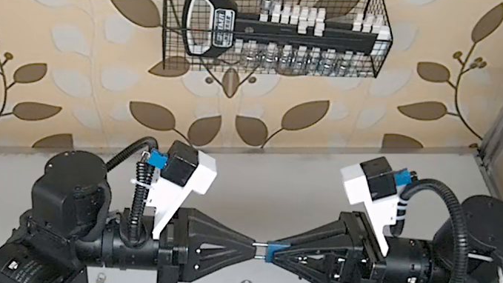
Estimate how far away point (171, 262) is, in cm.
51.5
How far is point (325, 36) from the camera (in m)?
0.839
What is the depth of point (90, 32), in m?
1.041
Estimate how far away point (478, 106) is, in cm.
116.9
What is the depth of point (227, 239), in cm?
55.2
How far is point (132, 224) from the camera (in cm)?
50.8
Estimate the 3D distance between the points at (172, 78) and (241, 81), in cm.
14.2
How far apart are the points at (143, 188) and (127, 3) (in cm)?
59.6
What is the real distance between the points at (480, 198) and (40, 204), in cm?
40.6
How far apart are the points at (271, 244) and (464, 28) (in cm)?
73.3
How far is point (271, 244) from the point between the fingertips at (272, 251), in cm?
0.9
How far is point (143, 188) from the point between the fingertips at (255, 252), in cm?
14.1
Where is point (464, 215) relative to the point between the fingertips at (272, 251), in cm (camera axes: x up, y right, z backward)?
3.9, 16.4, 7.7
